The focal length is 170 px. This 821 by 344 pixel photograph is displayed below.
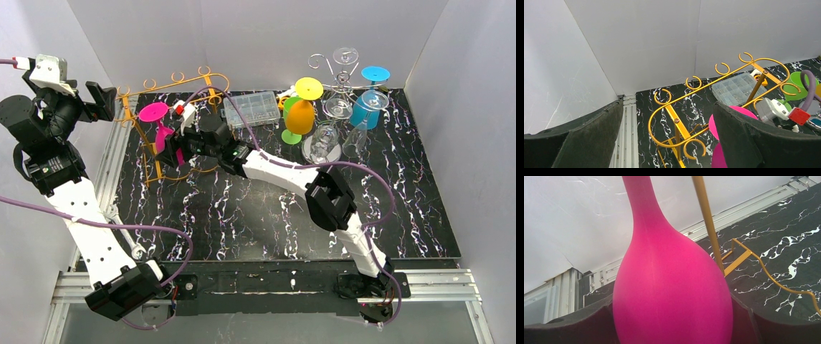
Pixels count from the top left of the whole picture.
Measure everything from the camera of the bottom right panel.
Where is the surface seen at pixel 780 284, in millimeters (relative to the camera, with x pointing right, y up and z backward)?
(205, -47, -318)

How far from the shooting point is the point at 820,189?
0.42m

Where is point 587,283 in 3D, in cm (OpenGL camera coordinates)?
(-24.7, -6.9, -50.7)

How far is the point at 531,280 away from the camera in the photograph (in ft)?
1.69

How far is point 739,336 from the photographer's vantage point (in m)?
0.09

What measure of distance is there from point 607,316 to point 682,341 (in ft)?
0.14

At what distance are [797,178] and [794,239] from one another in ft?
0.88

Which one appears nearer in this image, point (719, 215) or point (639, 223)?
point (639, 223)

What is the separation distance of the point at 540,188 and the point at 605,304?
0.38 meters

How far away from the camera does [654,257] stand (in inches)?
3.01

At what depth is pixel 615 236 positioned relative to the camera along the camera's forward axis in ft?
1.62

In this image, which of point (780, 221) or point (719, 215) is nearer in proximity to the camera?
point (780, 221)

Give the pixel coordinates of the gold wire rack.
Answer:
[704,216]

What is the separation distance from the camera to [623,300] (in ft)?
0.28

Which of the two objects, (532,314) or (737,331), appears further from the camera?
(532,314)

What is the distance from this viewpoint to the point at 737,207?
1.687 ft

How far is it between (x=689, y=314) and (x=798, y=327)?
42 millimetres

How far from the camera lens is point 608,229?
468 millimetres
